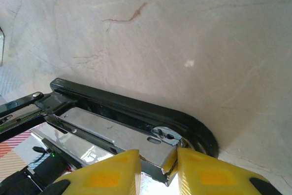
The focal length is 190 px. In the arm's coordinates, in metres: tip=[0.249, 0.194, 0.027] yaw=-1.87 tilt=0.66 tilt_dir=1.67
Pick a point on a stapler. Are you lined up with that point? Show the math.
Stapler: pixel (114, 134)
Going straight down, the gripper lands at: (158, 158)
Error right in the picture: about -0.032 m
Error up in the picture: about -0.008 m (as if seen from straight overhead; perspective puts the point's pixel above the landing spot)
Picture right, in the arm's axes = (cos(yaw), sin(yaw)) = (cos(-1.87), sin(-1.87)) = (-0.295, -0.956)
Picture up, in the arm's axes = (-sin(yaw), cos(yaw)) = (0.956, -0.295)
Move = error right * picture right + error up * picture up = -0.032 * (-0.295, -0.956) + (-0.008) * (0.956, -0.295) = (0.002, 0.033) m
Target = tip + move = (0.249, 0.194) + (0.002, 0.033) = (0.251, 0.227) m
Length of the move = sqrt(0.002^2 + 0.033^2) = 0.033 m
Lined up (within 0.02 m)? 0.033 >= 0.02, so no
